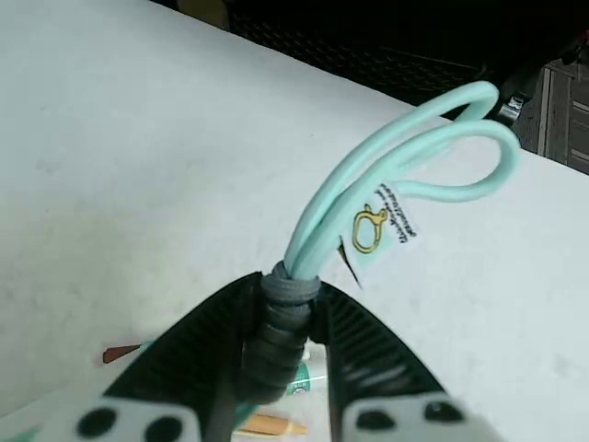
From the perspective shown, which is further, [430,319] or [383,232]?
[430,319]

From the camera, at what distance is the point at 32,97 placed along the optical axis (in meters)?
0.364

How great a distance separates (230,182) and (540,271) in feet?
0.940

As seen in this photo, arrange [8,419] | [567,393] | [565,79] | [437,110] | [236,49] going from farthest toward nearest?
[565,79] → [236,49] → [567,393] → [8,419] → [437,110]

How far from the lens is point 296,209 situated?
14.14 inches

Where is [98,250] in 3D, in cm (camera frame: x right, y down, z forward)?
(-15.7, 2.2, 31.8)

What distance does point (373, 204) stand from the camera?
14.3cm

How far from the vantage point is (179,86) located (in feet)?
1.286

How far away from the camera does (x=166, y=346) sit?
100 millimetres

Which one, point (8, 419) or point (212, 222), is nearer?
point (8, 419)

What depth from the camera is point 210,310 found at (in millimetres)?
117

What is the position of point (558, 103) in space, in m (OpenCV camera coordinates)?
(0.902, -0.418, 1.478)

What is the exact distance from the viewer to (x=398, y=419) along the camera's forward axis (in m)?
0.078

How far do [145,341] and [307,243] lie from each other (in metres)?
0.218

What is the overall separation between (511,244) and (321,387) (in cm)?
21.6

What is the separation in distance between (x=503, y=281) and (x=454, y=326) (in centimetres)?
6.6

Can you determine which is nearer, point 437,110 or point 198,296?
point 437,110

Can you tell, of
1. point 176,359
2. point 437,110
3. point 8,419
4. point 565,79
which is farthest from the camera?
point 565,79

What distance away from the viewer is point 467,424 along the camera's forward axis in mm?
76

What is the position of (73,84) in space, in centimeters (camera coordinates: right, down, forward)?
(-20.8, -12.3, 37.5)

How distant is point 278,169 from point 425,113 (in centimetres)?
24.9

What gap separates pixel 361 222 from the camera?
14.2 centimetres

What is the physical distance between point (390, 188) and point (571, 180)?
1.206ft
